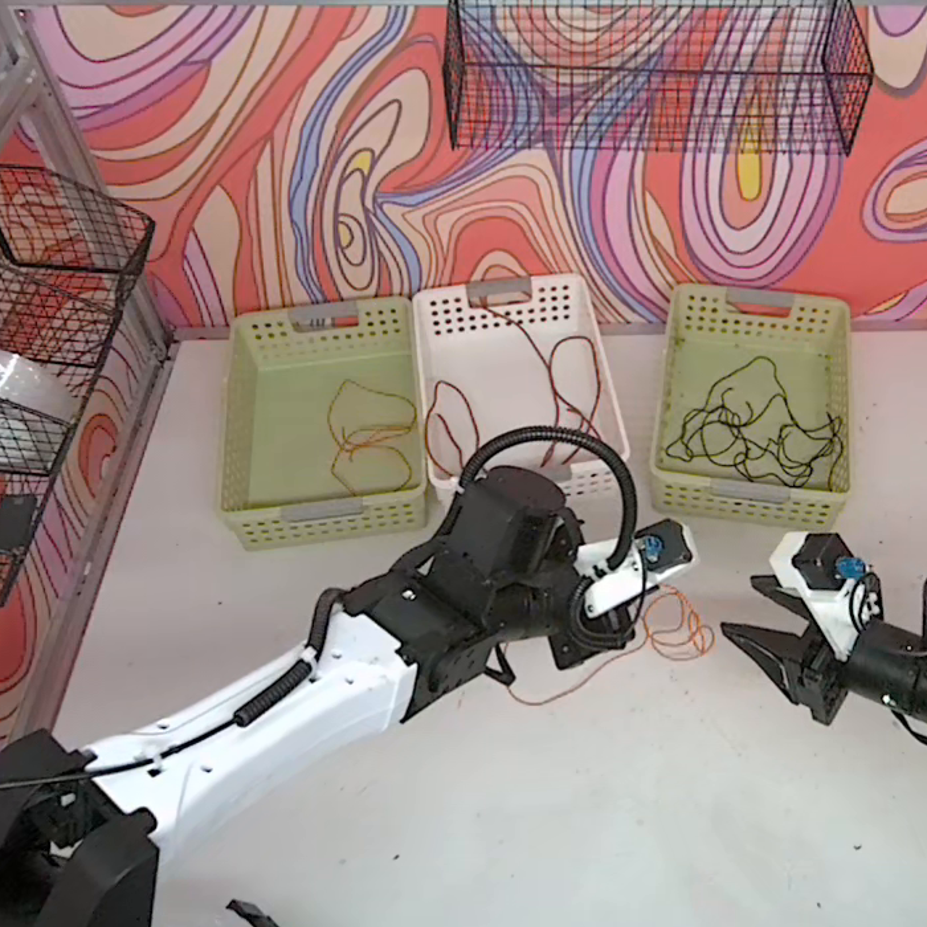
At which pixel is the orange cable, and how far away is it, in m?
(375, 446), 1.097 m
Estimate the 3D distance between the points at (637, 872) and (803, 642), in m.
0.283
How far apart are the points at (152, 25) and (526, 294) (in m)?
0.493
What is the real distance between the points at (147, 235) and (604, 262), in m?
0.541
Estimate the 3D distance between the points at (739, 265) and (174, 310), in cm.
72.2
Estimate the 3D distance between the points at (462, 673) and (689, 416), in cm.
58.2
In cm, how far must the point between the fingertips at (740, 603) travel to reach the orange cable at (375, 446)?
49.4
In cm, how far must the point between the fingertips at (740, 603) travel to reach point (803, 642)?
8.9
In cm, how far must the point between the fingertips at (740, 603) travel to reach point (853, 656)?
11.1
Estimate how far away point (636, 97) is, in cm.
104.7
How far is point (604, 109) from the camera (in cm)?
106.3
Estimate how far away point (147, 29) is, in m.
0.971
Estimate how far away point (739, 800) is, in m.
0.866
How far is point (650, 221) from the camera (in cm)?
117.4
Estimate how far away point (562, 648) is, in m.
0.739
